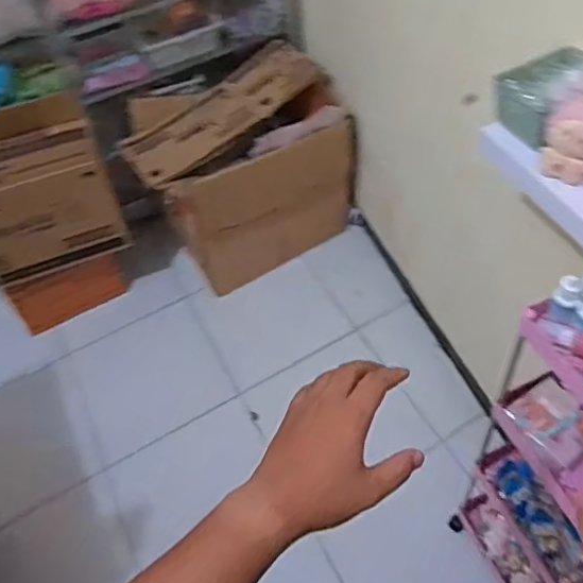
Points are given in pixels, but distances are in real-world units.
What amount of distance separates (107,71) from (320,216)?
0.802m

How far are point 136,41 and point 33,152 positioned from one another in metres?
0.530

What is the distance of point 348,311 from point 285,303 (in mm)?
203

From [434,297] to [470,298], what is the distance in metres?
0.165

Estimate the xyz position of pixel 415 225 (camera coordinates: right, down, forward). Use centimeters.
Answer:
(34.2, -19.6, 166.6)

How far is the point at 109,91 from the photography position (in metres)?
1.727

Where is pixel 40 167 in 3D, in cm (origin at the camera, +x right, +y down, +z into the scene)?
(-61.8, -31.5, 144.8)

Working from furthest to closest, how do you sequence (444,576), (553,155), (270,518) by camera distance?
(444,576)
(553,155)
(270,518)

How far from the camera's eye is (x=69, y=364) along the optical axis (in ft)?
6.308

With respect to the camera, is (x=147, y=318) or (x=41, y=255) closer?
(x=41, y=255)

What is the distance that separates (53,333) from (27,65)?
0.818 metres

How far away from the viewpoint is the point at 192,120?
178.9 centimetres

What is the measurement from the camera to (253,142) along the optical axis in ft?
5.235

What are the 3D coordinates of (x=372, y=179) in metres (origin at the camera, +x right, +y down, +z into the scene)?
(0.254, -0.366, 1.881)

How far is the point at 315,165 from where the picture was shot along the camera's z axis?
1758 mm

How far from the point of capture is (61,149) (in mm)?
1471

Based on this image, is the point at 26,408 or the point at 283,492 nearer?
the point at 283,492

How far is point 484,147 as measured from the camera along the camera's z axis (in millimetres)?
916

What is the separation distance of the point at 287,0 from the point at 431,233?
870mm

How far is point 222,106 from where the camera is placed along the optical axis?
172.7cm

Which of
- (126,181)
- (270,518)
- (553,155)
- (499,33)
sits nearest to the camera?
(270,518)

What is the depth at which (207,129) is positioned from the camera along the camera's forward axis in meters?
1.730
